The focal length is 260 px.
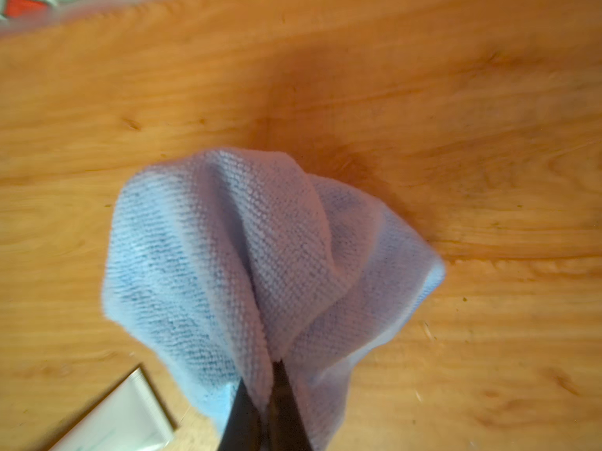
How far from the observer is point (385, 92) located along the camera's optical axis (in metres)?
0.176

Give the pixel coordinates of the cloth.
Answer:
[243, 254]

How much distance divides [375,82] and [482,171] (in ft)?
0.266

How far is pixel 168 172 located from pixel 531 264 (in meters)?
0.196

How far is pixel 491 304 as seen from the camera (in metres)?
0.169

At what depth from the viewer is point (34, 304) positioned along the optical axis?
182 mm

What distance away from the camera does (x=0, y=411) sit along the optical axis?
7.08 inches

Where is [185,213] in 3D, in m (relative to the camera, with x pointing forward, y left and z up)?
(0.073, 0.034, 0.003)

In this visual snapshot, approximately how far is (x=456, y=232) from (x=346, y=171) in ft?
0.238

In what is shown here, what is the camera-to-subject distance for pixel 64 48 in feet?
0.624

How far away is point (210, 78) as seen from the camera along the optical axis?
182mm

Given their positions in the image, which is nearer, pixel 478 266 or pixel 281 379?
pixel 281 379

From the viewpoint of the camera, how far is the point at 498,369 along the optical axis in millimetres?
167

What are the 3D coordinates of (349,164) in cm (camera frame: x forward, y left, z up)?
(17.5, -3.0, 3.7)

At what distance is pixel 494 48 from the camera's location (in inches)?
6.84

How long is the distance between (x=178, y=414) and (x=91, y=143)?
0.199 meters

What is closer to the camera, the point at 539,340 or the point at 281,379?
the point at 281,379
